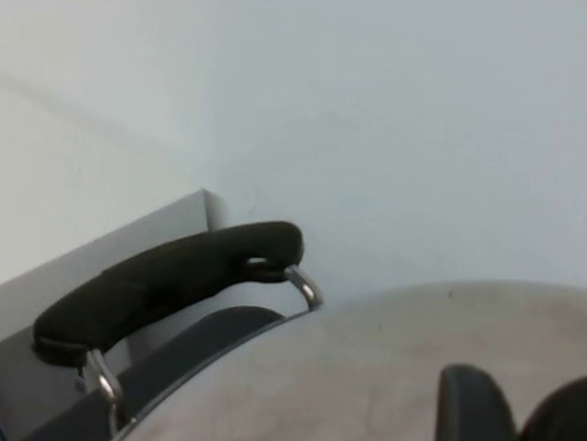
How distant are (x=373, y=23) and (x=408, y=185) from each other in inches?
3.28

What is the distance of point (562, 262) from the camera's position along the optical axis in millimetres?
359

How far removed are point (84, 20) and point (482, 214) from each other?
0.363 meters

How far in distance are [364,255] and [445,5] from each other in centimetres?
16.3

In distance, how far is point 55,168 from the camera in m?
0.620

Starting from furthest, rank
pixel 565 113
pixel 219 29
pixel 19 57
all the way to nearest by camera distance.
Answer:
pixel 19 57, pixel 219 29, pixel 565 113

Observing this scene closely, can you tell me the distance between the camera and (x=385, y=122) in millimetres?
407

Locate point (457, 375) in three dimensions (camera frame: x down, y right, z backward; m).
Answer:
(0.022, 0.023, -0.116)

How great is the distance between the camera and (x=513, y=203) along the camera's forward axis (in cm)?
36.6

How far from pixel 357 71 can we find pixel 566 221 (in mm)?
129

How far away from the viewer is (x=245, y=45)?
0.472 meters

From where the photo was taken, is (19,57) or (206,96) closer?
(206,96)

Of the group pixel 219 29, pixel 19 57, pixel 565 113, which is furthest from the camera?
pixel 19 57

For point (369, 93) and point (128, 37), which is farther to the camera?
point (128, 37)

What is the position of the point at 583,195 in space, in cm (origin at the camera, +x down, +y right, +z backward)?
(-1.0, 12.1, -33.8)

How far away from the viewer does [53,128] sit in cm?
67.7

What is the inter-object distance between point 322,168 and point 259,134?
5.5cm

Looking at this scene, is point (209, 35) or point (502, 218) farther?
point (209, 35)

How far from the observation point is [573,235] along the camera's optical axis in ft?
1.144

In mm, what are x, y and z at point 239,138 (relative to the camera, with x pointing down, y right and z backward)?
(-52, -34, -512)

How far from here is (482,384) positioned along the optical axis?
110 millimetres

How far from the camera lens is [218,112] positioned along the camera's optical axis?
51.9 cm

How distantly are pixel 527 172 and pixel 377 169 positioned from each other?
0.302 ft
